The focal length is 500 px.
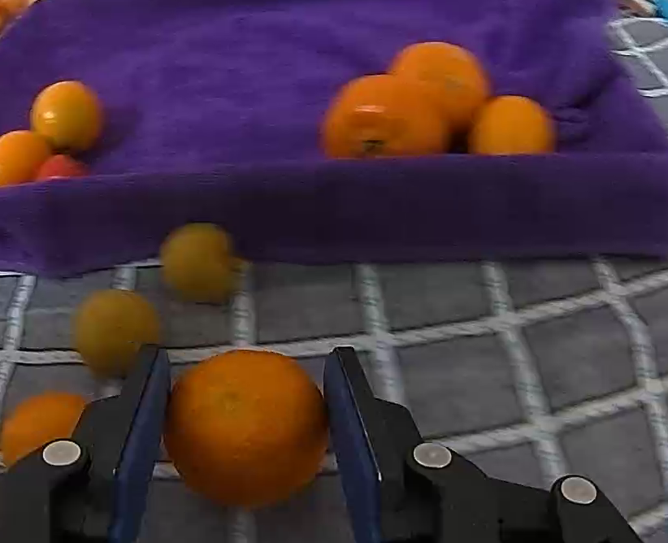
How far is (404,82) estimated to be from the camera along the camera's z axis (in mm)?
164

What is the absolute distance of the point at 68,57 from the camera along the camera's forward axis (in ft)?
0.829

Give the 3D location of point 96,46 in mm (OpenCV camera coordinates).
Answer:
(-143, -138, 260)

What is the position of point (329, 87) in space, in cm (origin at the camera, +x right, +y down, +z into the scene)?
(0.0, -8.6, 22.6)

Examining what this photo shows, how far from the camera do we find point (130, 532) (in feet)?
0.230

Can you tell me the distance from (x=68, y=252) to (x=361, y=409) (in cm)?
12.2

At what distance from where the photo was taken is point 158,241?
0.161 m

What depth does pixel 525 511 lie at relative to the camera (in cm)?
7.4

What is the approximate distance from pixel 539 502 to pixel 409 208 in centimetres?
9.8

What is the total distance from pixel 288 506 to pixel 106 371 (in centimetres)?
6.6

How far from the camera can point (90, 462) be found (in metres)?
0.073

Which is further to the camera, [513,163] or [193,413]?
[513,163]

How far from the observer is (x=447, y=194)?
0.151 meters

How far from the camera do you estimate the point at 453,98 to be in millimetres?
178

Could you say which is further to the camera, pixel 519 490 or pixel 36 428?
pixel 36 428

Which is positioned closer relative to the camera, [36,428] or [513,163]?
[36,428]

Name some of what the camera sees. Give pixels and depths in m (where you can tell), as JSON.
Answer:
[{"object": "purple towel", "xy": [238, 38], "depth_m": 0.260}, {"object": "small orange", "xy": [39, 424], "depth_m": 0.108}, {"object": "large orange", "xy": [246, 436], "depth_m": 0.093}, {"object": "red fruit", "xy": [62, 169]}]

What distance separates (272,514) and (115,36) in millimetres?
282
